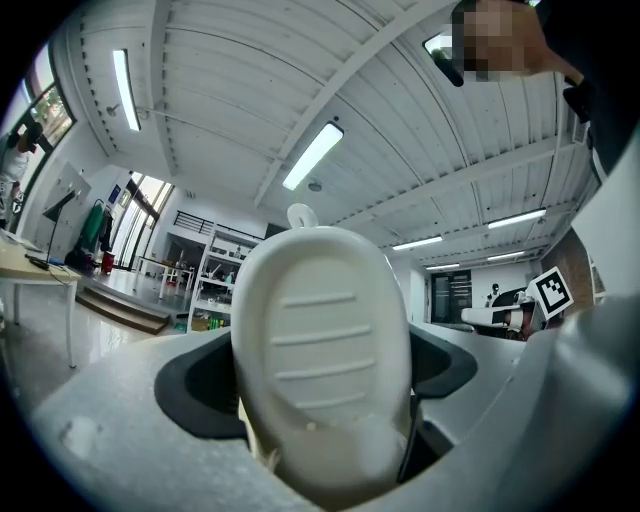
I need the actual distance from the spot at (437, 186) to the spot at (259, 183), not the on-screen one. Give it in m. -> 2.94 m
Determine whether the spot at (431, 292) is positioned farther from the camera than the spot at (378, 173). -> yes
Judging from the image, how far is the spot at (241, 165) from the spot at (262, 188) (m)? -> 0.52 m
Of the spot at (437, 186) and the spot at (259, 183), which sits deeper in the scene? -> the spot at (259, 183)
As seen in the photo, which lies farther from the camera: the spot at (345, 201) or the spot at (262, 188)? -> the spot at (345, 201)
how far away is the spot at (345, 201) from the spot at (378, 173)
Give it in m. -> 0.89 m
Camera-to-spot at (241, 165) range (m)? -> 2.10 m
